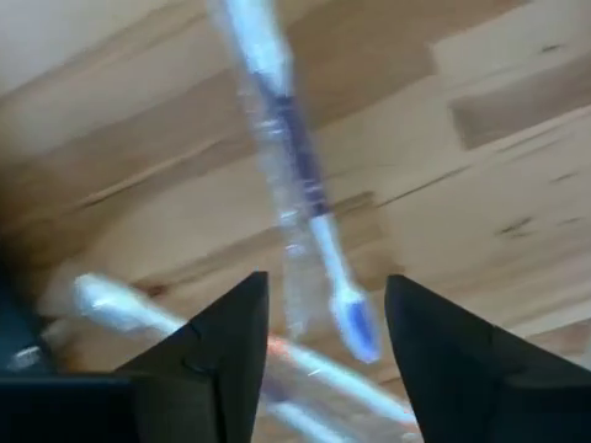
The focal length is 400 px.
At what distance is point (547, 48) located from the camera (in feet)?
0.496

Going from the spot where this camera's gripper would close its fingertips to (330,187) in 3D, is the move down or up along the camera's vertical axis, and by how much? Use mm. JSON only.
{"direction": "up", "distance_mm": 34}

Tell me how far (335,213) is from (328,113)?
0.041m

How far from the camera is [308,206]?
0.559 feet

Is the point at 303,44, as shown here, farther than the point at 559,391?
Yes

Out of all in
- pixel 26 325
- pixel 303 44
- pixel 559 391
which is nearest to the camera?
pixel 559 391

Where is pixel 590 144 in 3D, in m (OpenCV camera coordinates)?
(0.116, -0.030, 0.158)

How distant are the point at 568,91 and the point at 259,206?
12.9 centimetres

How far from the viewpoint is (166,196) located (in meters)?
0.173

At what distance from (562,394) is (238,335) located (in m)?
0.047

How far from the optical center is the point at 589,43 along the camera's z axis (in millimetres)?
150

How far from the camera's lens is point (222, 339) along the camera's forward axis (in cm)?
6.7

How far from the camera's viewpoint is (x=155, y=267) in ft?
0.594

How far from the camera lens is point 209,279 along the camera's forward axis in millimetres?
181

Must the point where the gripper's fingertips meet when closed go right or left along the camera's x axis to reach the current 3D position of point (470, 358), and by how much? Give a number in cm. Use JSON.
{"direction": "right", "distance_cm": 1.9}

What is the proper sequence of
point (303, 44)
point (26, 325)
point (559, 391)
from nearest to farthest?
point (559, 391), point (303, 44), point (26, 325)

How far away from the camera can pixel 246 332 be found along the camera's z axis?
75 mm

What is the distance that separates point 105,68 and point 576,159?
0.637ft

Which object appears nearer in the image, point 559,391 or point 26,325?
point 559,391

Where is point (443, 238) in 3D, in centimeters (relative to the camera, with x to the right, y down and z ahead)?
(6.3, 0.7, 17.0)

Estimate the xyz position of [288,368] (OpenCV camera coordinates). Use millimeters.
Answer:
(-3, 70, 189)

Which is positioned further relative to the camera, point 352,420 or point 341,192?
point 352,420

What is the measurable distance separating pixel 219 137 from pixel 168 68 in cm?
3.4

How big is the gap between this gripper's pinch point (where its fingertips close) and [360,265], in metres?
0.069

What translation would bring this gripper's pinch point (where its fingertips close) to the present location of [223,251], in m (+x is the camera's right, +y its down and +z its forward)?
(-0.040, -0.006, 0.068)

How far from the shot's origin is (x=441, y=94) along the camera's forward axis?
15.7 cm

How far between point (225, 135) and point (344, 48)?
58 millimetres
